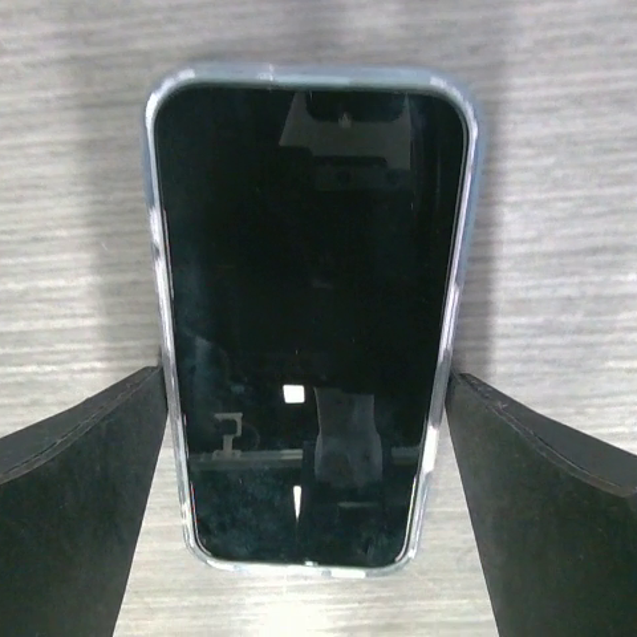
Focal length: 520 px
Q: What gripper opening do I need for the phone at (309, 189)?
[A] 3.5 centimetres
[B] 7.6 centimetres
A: B
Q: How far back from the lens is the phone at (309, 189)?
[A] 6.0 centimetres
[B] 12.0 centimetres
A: B
